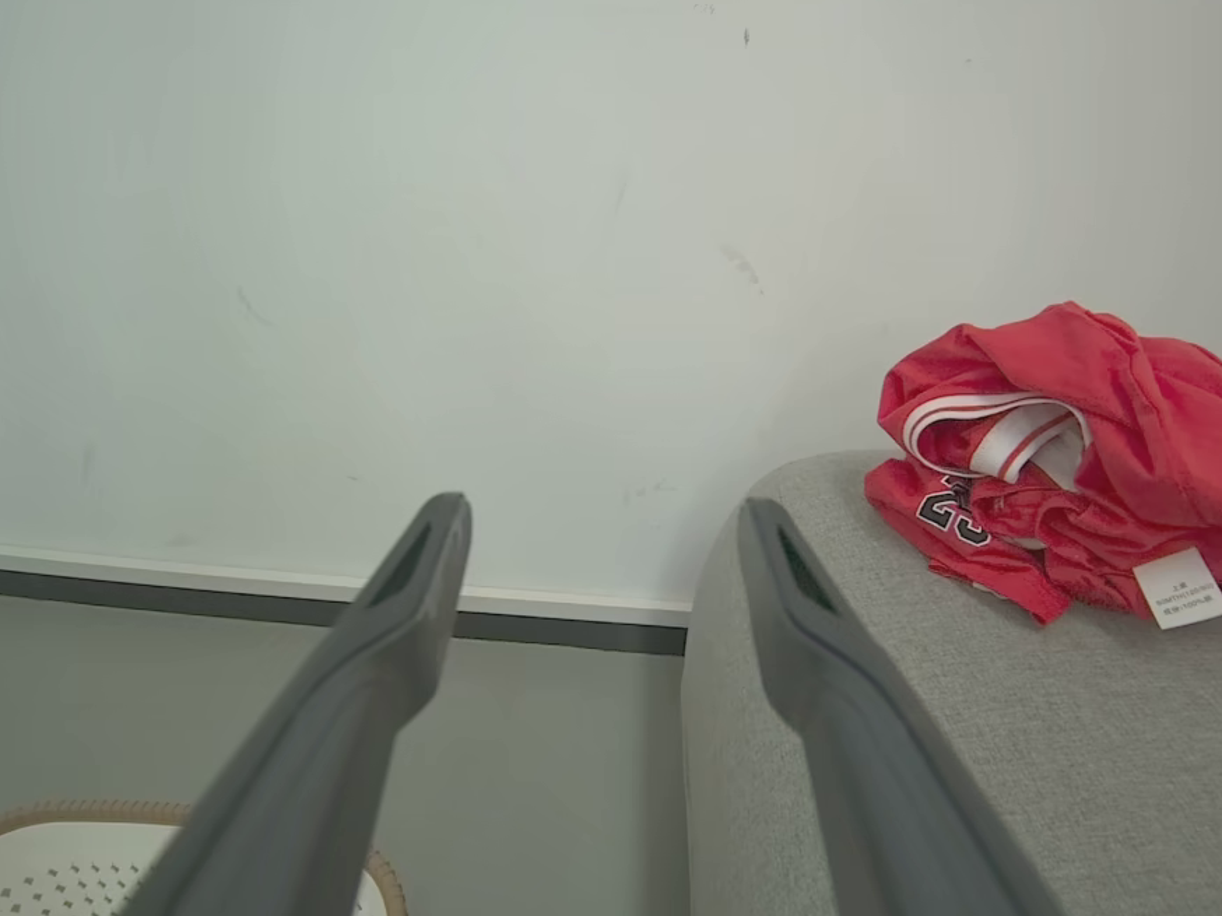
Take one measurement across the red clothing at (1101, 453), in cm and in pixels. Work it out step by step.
Real size: about 13.4 cm
Edges: (1097, 314), (1107, 609)
Apparent size = sqrt((1107 - 1097)^2 + (609 - 314)^2) = 295 px
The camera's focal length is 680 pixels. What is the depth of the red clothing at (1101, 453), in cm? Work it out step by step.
Distance from the camera = focal length * real size / apparent size = 680 * 13.4 / 295 = 30.9 cm
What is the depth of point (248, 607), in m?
0.77
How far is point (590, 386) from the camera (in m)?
0.62
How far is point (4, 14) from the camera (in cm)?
49.3
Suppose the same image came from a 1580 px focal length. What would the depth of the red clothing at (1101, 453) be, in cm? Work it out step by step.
Distance from the camera = focal length * real size / apparent size = 1580 * 13.4 / 295 = 71.8 cm
